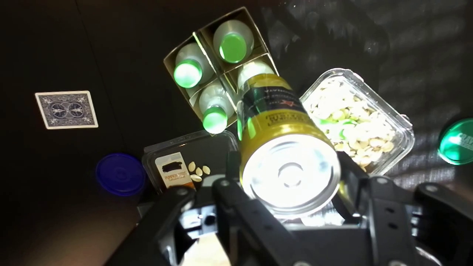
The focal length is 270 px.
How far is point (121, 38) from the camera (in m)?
0.413
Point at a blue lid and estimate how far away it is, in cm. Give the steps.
Position in the image: (120, 174)
Edge pixels: (96, 166), (144, 182)
Span in pixels = sqrt((144 - 96)^2 + (182 - 166)^2) = 51 px
Actual span: about 8.9 cm
Distance from the camera = focal length * actual span / span in pixels = 270 * 8.9 / 51 = 47.1 cm
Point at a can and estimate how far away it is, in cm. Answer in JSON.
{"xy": [289, 167], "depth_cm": 14.4}
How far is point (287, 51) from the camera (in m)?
0.420
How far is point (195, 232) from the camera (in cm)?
11.7
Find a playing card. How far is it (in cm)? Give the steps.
Position in the image: (66, 106)
Edge pixels: (40, 111), (93, 108)
Span in pixels = sqrt((93 - 40)^2 + (111 - 108)^2) = 53 px
Actual span: about 9.1 cm
Distance from the camera = focal length * actual span / span in pixels = 270 * 9.1 / 53 = 46.4 cm
